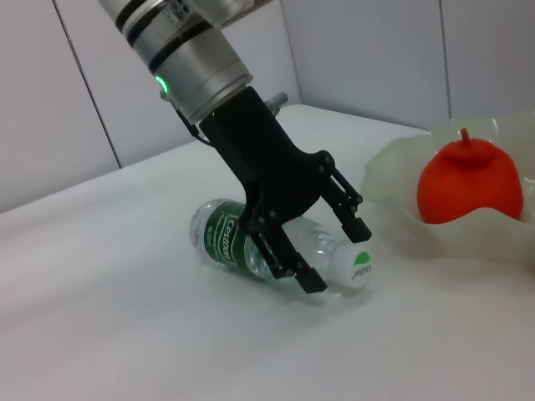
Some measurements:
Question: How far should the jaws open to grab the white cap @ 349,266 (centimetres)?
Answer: approximately 3 cm

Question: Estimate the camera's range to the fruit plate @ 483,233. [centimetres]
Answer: approximately 36 cm

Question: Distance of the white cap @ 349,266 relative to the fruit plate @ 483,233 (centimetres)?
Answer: approximately 10 cm

